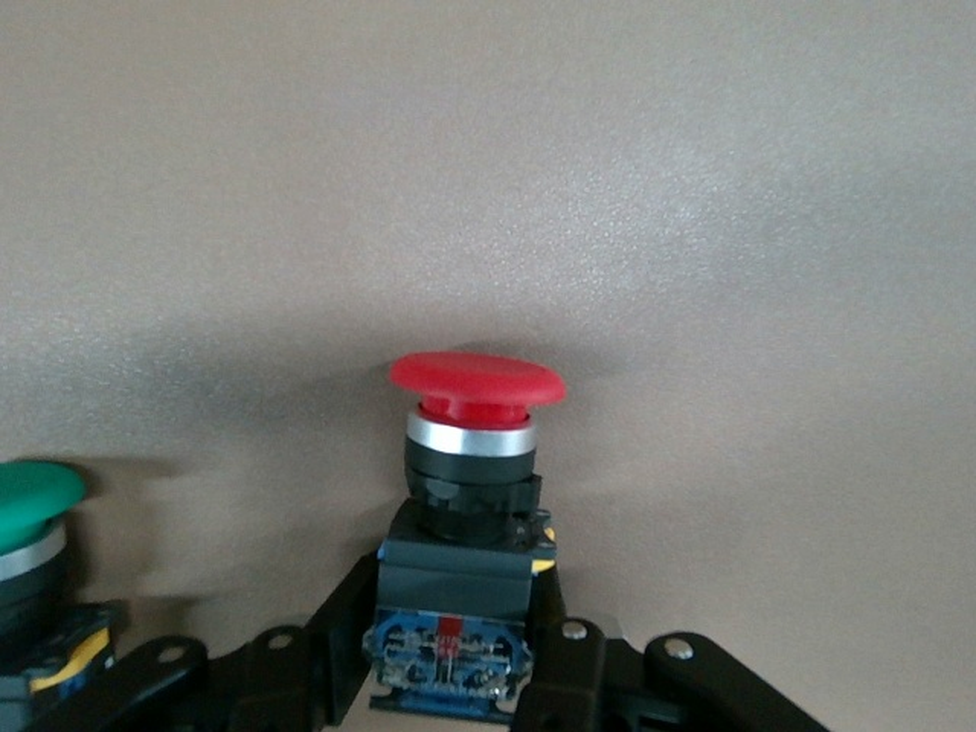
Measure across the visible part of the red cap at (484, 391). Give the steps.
Physical span ≈ 3.6 cm
Endpoints: (402, 387), (563, 395)
Span in the image = √((563 - 402)² + (395 - 387)²) = 161 px
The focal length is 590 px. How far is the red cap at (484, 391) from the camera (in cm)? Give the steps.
Distance = focal length × physical span / span in the image = 590 × 3.6 / 161 = 13.2 cm
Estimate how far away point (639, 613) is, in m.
0.158
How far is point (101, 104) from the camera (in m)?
0.141
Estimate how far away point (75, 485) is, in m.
0.140
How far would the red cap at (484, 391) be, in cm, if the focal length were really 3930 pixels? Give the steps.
Distance = focal length × physical span / span in the image = 3930 × 3.6 / 161 = 87.9 cm
